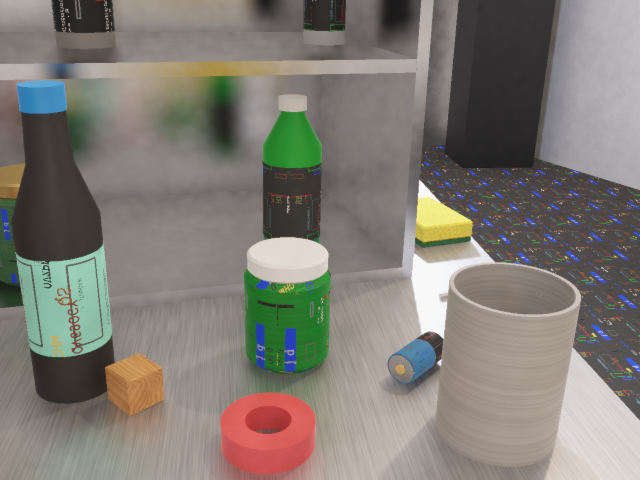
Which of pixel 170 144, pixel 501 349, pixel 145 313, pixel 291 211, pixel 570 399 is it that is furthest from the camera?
pixel 170 144

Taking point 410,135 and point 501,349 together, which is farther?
point 410,135

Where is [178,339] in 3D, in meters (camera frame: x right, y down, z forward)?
(-0.125, 0.088, 0.610)

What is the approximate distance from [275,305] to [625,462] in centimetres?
26.9

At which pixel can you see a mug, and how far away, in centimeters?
(505, 361), 43.5 centimeters

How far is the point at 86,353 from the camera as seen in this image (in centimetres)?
50.9

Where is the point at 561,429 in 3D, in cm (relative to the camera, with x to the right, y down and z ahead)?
(17.5, 13.7, 50.1)

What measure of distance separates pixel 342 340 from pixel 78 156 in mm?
486

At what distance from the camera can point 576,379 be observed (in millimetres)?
564

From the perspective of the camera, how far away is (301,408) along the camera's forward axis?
0.485 metres

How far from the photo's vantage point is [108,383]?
1.687 feet

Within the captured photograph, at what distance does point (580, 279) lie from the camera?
2421 millimetres

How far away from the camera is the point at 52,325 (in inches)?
19.40

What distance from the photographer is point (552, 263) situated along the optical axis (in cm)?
255.1

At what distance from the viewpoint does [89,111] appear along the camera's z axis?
0.889 m

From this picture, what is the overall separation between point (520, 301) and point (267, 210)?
32.9 centimetres

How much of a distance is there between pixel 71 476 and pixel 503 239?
250.0cm

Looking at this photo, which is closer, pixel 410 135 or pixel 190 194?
pixel 410 135
